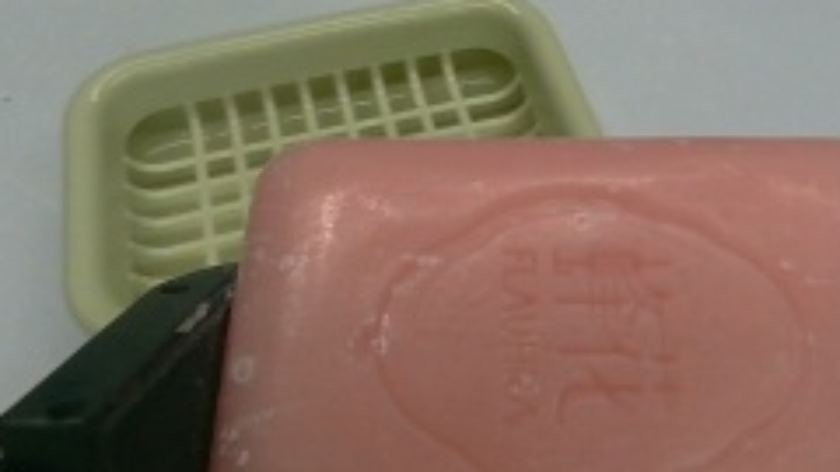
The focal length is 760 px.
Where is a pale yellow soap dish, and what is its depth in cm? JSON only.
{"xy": [442, 64], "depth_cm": 20.7}
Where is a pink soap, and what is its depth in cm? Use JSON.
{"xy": [586, 396], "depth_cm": 7.5}
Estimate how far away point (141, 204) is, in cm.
18.2
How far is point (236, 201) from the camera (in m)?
0.190
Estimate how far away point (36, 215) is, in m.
0.202
